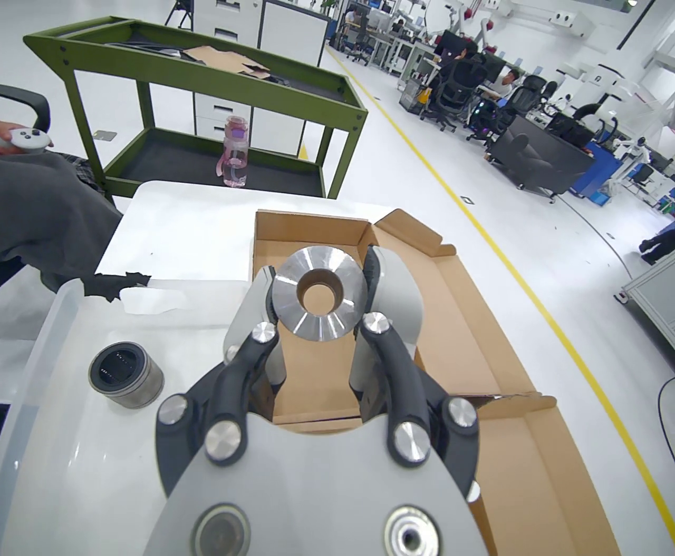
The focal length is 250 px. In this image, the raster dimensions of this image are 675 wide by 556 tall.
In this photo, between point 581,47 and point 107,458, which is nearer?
point 107,458

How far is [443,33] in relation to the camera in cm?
344.1

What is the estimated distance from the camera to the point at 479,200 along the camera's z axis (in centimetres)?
241.1

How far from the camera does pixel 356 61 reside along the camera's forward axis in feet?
17.070

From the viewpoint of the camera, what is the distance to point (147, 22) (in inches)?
26.28

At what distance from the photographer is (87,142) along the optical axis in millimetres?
586

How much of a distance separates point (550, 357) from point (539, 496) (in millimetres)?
1399

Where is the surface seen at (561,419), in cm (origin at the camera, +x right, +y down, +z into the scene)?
(37.0, 24.5, 37.0)

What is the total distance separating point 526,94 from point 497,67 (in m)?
0.677

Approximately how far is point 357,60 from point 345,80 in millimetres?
5889

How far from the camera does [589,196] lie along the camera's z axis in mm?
3989

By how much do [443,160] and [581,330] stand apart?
83.53 inches

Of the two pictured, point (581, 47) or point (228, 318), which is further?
point (581, 47)

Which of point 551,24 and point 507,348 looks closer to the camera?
point 507,348

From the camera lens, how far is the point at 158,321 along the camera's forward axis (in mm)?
323

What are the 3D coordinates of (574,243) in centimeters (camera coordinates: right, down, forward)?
(258.5, -25.1, 251.8)

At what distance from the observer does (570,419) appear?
1.087 meters
